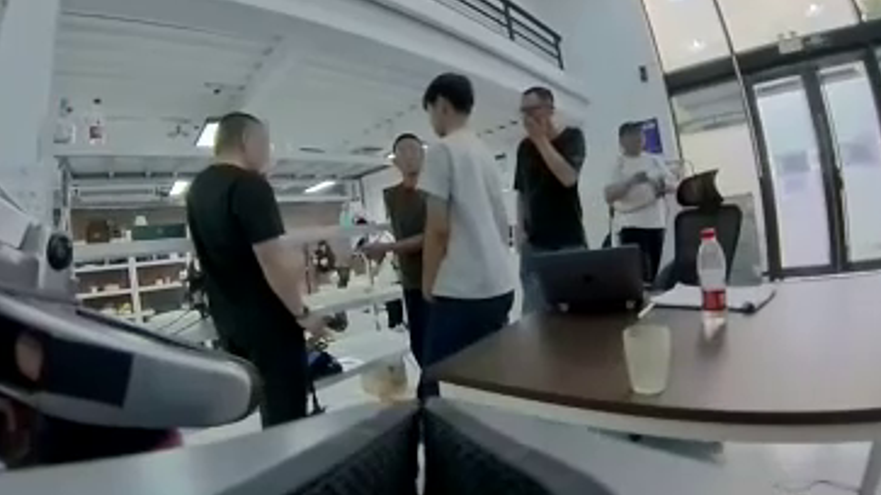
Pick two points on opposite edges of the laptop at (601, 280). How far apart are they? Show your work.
Real span ~ 29.5 cm
Edge pixels: (542, 285), (641, 277)
Span in the image = sqrt((641 - 542)**2 + (285 - 277)**2) = 99 px
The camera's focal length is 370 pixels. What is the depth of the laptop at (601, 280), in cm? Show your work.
Distance = focal length * real span / span in the image = 370 * 29.5 / 99 = 110.3 cm
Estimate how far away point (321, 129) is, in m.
3.754
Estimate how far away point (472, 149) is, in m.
1.251
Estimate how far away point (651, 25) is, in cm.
394.8
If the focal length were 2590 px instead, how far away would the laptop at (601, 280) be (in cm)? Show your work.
Distance = focal length * real span / span in the image = 2590 * 29.5 / 99 = 771.8 cm
